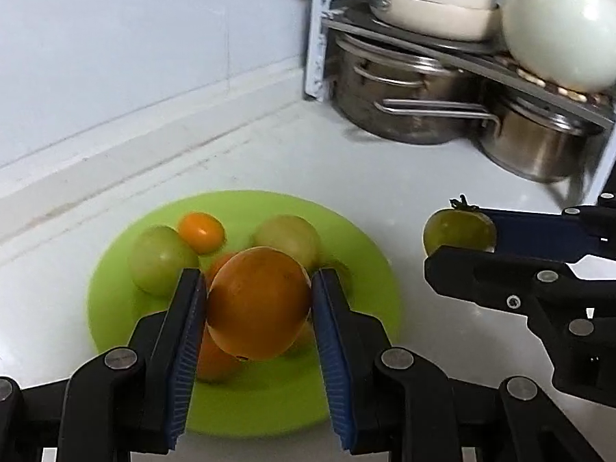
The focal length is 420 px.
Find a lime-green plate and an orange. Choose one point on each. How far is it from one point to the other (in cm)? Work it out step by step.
Lime-green plate: at (272, 395), depth ≈ 22.5 cm
Orange: at (261, 296), depth ≈ 11.4 cm
Offset in the image plane ≈ 9.8 cm
Depth offset = 22.5 − 11.4 = 11.1 cm
Straight-line distance = √(offset in the image plane² + depth offset²) = √(9.8² + 11.1²) = 14.8 cm
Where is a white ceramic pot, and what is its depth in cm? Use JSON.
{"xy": [565, 24], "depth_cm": 31.0}
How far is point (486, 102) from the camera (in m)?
0.470
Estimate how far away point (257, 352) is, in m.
0.114
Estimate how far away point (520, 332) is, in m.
0.266
